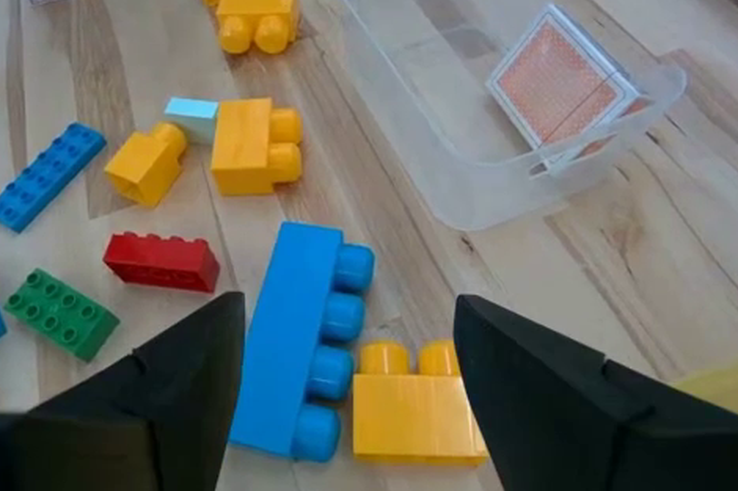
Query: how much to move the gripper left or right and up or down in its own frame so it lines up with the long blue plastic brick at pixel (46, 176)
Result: 20.2cm left / 4.2cm down
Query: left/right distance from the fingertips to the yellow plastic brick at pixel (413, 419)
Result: 4.3cm right
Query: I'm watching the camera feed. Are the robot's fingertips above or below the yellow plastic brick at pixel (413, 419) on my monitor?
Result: above
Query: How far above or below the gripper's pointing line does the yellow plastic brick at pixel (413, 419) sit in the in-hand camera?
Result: 11.8cm down
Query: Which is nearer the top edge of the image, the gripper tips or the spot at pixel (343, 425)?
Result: the gripper tips
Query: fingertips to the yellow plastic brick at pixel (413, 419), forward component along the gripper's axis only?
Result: roughly 10.2cm
